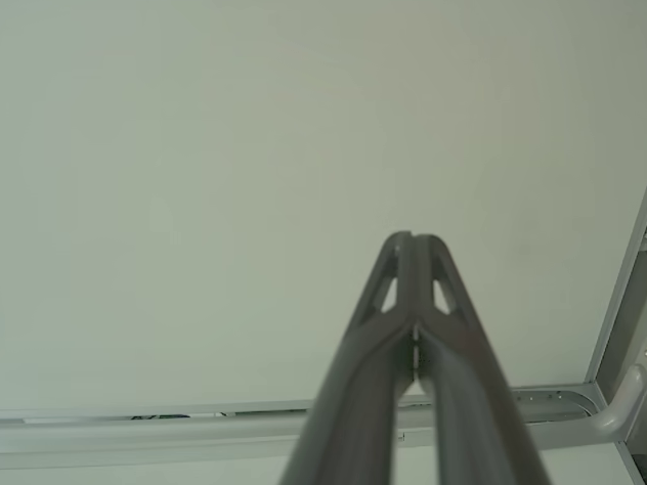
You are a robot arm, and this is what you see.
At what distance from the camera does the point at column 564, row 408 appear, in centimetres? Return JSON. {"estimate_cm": 87.3}
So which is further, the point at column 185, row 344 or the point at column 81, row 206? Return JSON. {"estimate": "point at column 185, row 344"}
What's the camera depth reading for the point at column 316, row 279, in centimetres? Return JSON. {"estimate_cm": 77.4}
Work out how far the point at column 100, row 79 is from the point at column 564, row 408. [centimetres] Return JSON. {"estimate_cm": 89.0}
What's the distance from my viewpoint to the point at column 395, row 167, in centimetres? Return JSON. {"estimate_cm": 66.9}
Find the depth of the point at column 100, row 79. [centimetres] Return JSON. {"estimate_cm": 61.1}
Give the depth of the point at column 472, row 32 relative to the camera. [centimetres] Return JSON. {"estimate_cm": 56.2}
